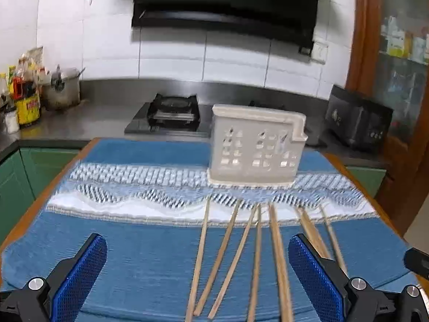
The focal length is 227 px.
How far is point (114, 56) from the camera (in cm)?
99.9
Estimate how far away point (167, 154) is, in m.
0.56
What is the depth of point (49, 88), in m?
0.83
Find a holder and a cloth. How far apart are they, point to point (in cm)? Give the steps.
Holder: pixel (255, 151), depth ≈ 42.0 cm
Cloth: pixel (140, 257), depth ≈ 28.2 cm
Gap in the image plane ≈ 24.3 cm
Depth gap = 42.0 - 28.2 = 13.8 cm
Straight-line distance = √(gap in the image plane² + depth gap²) = √(24.3² + 13.8²) = 27.9 cm
